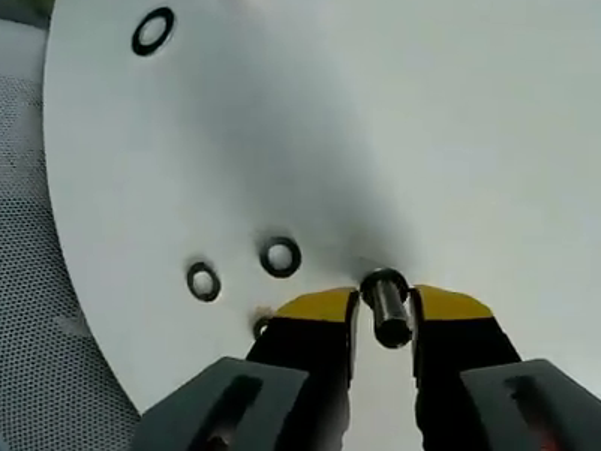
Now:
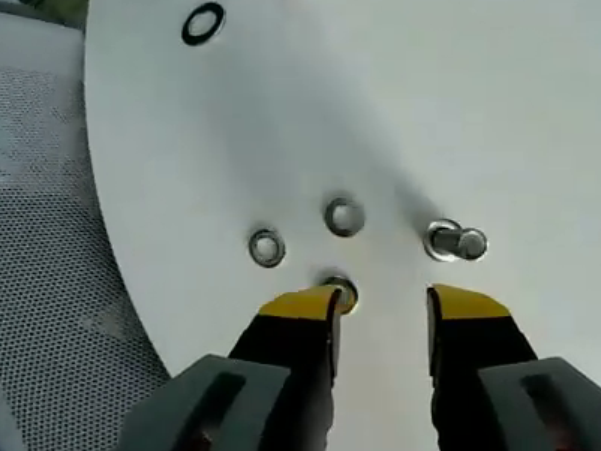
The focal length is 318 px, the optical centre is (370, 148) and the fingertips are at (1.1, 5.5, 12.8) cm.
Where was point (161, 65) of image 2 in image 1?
[112, 74]
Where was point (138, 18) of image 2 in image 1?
[97, 21]
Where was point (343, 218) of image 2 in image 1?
[279, 258]
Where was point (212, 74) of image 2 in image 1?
[159, 86]
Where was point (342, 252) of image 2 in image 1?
[277, 290]
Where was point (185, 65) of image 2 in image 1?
[134, 75]
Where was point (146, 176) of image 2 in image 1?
[95, 193]
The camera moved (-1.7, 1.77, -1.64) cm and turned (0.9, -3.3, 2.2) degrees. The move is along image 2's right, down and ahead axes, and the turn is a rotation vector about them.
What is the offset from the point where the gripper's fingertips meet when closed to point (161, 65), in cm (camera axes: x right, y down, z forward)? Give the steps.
Same point in image 1: (112, 74)
Lens distortion: large, but it mostly cancels out here
With the camera's turn undone = (112, 74) rotated by (-0.9, 3.3, -2.2) degrees = (139, 91)
Parallax in y = 91 - 65 = 26 px
Pixels from centre = 91 - 148 = -57 px
Depth = (focal length * move down - pixels from centre * move ahead) / parallax = (318 * 1.77 - (-57) * (-1.64)) / 26 = (562.86 - 93.48) / 26 = 469.38 / 26 = 18.1 cm
Right of the camera ~ -14.6 cm
Down from the camera ~ -5.8 cm
Offset = (right, down, depth) - fingertips = (-14.6, -5.8, 18.1) - (1.1, 5.5, 12.8) = (-15.7, -11.3, 5.3) cm
Would closing now pinch that exact spot? no
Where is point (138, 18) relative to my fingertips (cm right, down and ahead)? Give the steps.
Same point in image 1: (97, 21)
Lens distortion: too large to triangulate
Depth by eye ~ 19.2 cm
Right of the camera ~ -18.9 cm
Down from the camera ~ -10.6 cm
Offset = (right, down, depth) - fingertips = (-18.9, -10.6, 19.2) - (1.1, 5.5, 12.8) = (-20.0, -16.1, 6.4) cm
Would closing now pinch that exact spot? no
